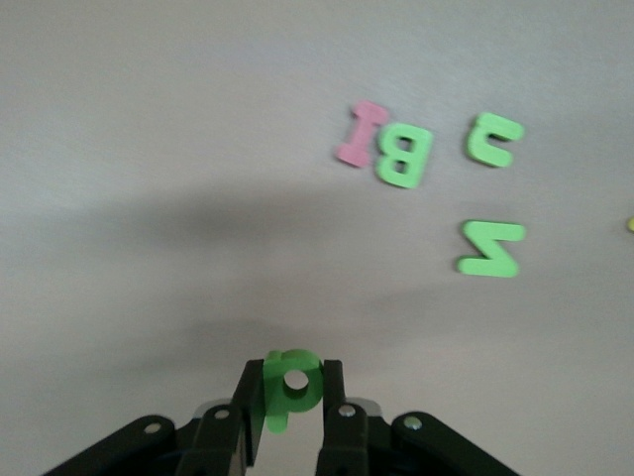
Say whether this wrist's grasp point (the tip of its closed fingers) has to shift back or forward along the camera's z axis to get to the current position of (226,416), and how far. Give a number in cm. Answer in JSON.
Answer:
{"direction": "back", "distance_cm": 5.0}

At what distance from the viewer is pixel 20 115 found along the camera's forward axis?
20.2cm

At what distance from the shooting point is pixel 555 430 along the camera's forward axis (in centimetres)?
23.1

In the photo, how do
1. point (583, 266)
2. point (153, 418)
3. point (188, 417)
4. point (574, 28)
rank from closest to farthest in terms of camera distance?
point (153, 418) < point (574, 28) < point (583, 266) < point (188, 417)

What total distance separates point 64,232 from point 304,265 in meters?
0.136

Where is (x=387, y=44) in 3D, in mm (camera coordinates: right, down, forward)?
(35, -99, 194)

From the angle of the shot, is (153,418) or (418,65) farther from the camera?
(418,65)

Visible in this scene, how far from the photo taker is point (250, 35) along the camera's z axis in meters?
0.194

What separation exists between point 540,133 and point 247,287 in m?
0.179

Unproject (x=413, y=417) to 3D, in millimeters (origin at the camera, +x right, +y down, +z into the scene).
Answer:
(27, 51, 110)

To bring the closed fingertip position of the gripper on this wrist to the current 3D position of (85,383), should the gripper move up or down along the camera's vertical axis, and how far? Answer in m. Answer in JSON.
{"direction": "down", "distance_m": 0.027}

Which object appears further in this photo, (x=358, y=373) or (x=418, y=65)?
(x=358, y=373)

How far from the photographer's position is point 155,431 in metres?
0.106

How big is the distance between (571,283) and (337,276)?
0.434 ft

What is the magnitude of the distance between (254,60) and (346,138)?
62 mm

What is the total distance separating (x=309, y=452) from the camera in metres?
0.237

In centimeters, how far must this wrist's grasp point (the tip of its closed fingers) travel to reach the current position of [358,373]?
7.4

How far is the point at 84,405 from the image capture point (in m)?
0.233

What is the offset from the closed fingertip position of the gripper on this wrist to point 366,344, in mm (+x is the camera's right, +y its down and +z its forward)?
(38, 1, 59)

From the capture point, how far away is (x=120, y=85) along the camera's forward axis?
19.9cm

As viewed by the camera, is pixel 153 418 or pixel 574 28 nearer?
pixel 153 418

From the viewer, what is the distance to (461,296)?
21.7 centimetres

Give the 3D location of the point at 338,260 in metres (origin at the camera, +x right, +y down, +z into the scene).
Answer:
(0.011, 0.012, 0.214)

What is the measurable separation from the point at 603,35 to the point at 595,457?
242 mm

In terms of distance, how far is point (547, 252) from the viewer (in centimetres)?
21.2

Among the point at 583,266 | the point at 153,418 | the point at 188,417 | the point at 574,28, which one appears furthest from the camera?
the point at 188,417

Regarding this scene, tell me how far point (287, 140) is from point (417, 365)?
14.9 centimetres
